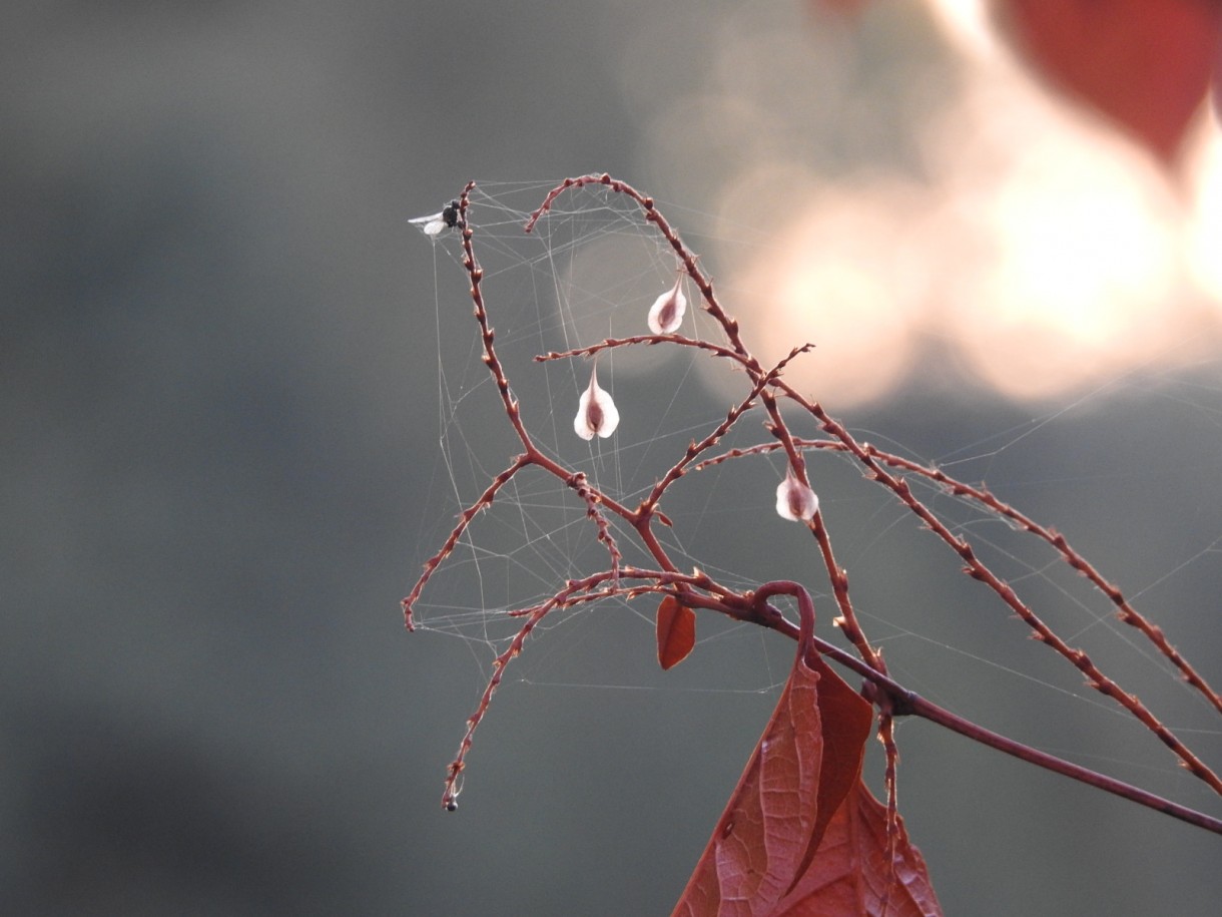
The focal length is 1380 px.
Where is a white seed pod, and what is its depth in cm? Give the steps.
Location: (595, 411)
Endpoints: (593, 438), (595, 368)
Size in pixels = √((595 - 593)² + (438 - 368)²) = 70 px
Physical size ≈ 1.0 cm
Distance from the camera = focal length · physical size / size in pixels = 1380 · 1.0 / 70 = 19.7 cm
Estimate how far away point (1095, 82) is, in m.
0.27
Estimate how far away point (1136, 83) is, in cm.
25.8
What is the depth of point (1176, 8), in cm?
24.6
